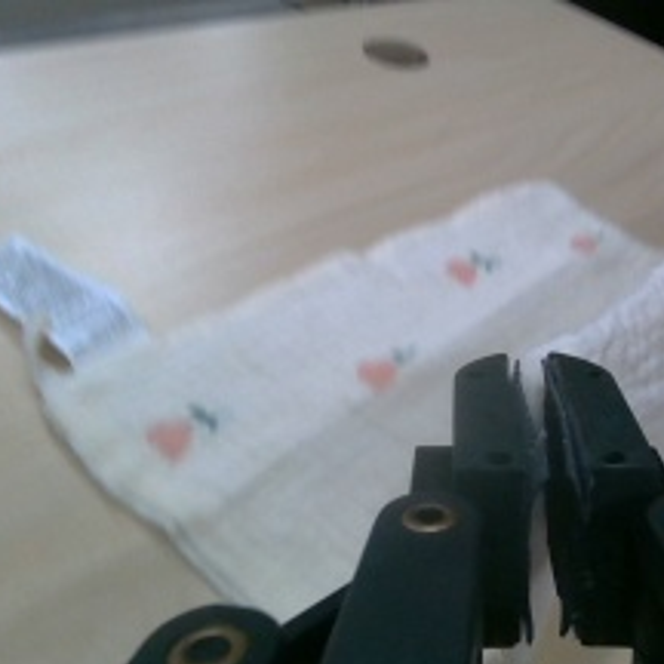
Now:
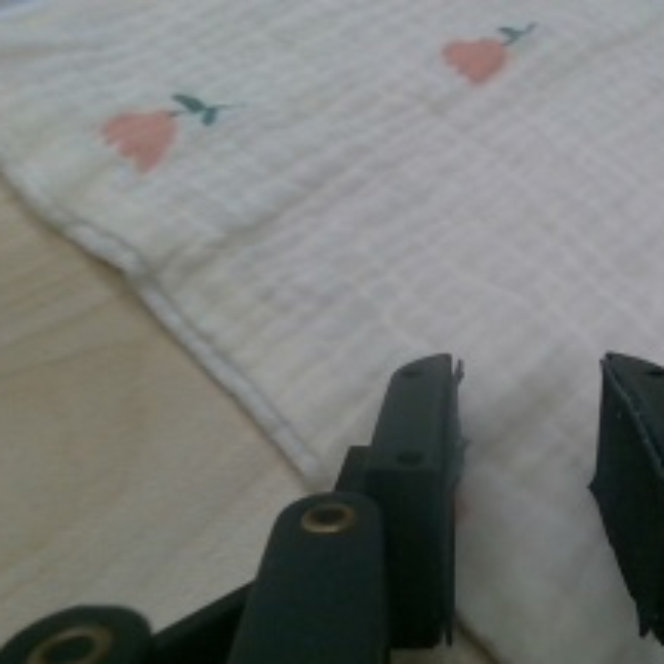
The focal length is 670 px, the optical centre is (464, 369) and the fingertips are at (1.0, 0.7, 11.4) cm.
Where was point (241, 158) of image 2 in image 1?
[234, 453]
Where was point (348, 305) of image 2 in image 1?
[300, 546]
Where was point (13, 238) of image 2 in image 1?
[92, 514]
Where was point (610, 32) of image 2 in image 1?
[463, 351]
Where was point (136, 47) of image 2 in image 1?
[167, 382]
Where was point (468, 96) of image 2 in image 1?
[373, 401]
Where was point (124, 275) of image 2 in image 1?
[167, 534]
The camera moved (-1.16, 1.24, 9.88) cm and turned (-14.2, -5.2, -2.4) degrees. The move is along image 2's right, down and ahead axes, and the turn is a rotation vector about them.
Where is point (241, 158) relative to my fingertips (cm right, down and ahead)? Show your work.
Match in image 1: (234, 453)
Lens distortion: small
Corrected for the turn = (234, 453) rotated by (14.2, 5.2, 2.4) degrees = (300, 278)
Shift in y = 278 - 158 = 120 px
Pixels from centre = 278 - 369 = -91 px
Depth = (focal length · move down - pixels from centre · move ahead) / shift = (670 · 1.24 - (-91) · 9.88) / 120 = (830.8 - (-899.08)) / 120 = 1729.88 / 120 = 14.4 cm
Right of the camera = (x - centre x) · depth / focal length = (241 - 464) · 14.4 / 670 = -4.8 cm
Down from the camera = (y - centre y) · depth / focal length = (158 - 369) · 14.4 / 670 = -4.5 cm
Offset = (right, down, depth) - fingertips = (-4.8, -4.5, 14.4) - (1.0, 0.7, 11.4) = (-5.8, -5.2, 3.0) cm
Between the fingers? no
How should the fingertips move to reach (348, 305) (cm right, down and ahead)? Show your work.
Match in image 1: (300, 546)
Lens distortion: small
Corrected for the turn = (300, 546) rotated by (14.2, 5.2, 2.4) degrees = (364, 369)
Shift in y = 369 - 305 = 64 px
Pixels from centre = 369 - 369 = 0 px
Depth = (focal length · move down - pixels from centre · move ahead) / shift = (670 · 1.24 - 0 · 9.88) / 64 = (830.8 - 0) / 64 = 830.8 / 64 = 13.0 cm
Right of the camera = (x - centre x) · depth / focal length = (348 - 464) · 13.0 / 670 = -2.3 cm
Down from the camera = (y - centre y) · depth / focal length = (305 - 369) · 13.0 / 670 = -1.2 cm
Offset = (right, down, depth) - fingertips = (-2.3, -1.2, 13.0) - (1.0, 0.7, 11.4) = (-3.3, -1.9, 1.6) cm
Between the fingers? no
